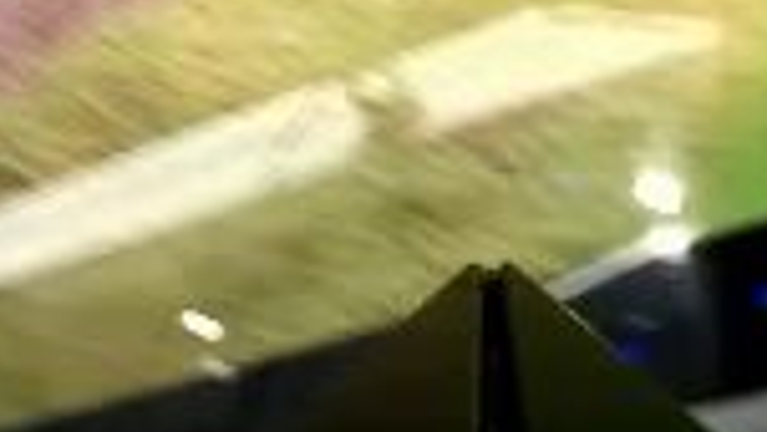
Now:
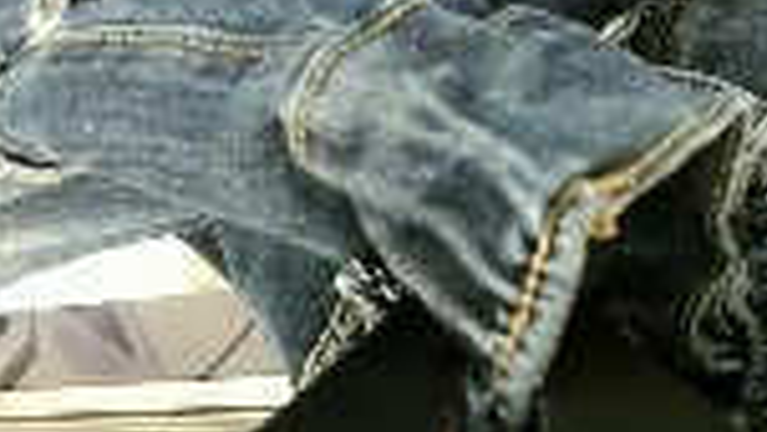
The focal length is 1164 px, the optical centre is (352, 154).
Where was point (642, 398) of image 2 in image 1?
on the gripper
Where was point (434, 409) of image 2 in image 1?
on the gripper
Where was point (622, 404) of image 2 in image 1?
on the gripper
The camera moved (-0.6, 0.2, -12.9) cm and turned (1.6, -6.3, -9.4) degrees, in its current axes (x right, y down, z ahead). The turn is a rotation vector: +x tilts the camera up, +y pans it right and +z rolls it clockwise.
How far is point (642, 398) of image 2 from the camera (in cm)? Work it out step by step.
Match in image 1: it moves with the camera, so can't triangulate
Depth by eye ≈ 11.9 cm
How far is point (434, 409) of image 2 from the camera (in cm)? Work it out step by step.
Match in image 1: it moves with the camera, so can't triangulate
Depth by eye ≈ 12.0 cm
